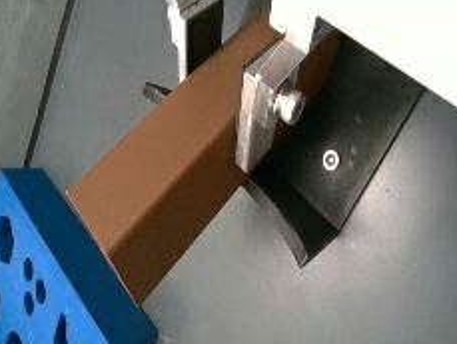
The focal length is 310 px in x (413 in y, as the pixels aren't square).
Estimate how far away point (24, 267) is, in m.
0.325
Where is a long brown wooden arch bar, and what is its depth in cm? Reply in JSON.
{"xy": [160, 187], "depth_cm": 11.1}
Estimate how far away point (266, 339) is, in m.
0.229
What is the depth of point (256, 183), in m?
0.171
